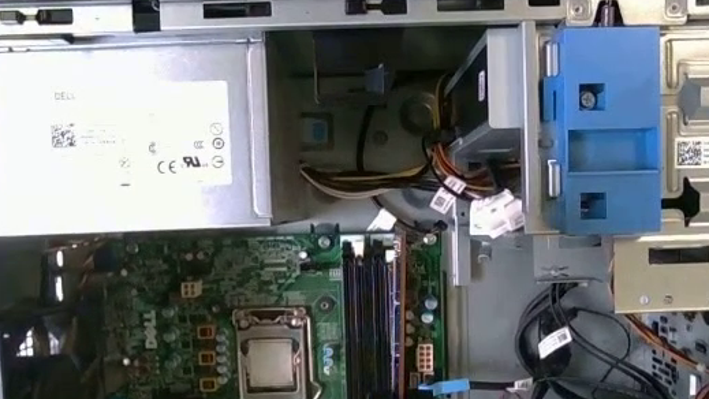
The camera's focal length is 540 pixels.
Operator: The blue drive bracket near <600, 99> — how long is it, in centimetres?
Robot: 8.1 centimetres
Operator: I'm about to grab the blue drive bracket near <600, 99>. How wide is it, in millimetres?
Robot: 42 millimetres
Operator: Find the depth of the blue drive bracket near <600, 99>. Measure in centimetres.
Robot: 21.6 centimetres
